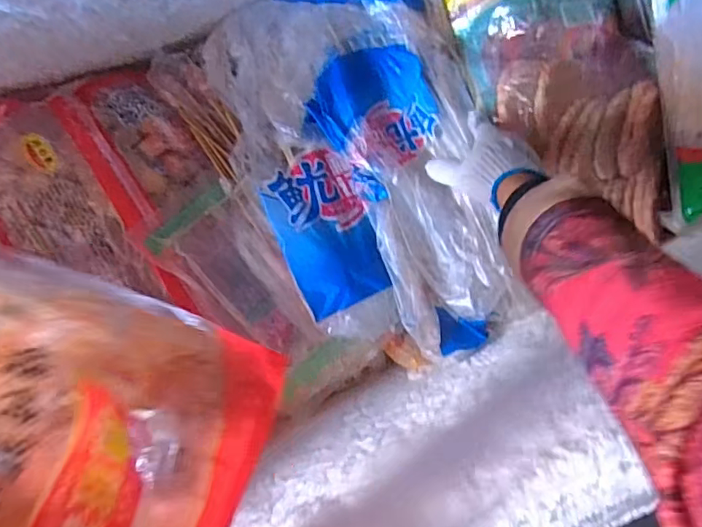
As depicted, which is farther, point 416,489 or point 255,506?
point 255,506

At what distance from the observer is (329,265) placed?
0.596 metres

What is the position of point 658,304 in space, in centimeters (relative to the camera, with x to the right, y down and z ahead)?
(16.0, 2.1, 27.8)

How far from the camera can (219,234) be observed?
0.630 m

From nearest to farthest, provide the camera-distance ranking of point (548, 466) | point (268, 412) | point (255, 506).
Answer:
point (548, 466) → point (268, 412) → point (255, 506)

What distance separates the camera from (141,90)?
0.627m

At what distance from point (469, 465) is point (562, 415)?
0.075m

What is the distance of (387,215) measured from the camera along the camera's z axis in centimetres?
60.8

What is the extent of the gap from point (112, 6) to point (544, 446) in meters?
0.523

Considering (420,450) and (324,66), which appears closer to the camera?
(420,450)

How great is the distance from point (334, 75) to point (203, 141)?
164 millimetres

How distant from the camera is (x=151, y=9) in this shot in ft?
1.815

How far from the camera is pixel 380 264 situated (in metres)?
0.611

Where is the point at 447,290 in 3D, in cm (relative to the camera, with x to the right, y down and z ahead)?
(10.9, 3.0, 61.0)

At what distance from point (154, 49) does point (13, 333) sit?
42.8 centimetres

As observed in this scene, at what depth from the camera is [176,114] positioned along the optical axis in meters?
0.623

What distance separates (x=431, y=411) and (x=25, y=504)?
333 mm

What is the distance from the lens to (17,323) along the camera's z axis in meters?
0.324

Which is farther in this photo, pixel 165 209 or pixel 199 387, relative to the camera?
pixel 165 209

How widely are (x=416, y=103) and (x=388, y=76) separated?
0.045 m

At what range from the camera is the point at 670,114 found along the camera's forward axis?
22.24 inches

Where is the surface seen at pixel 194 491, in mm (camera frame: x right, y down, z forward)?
(-99, 144, 358)

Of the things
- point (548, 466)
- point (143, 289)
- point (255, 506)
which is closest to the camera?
point (548, 466)
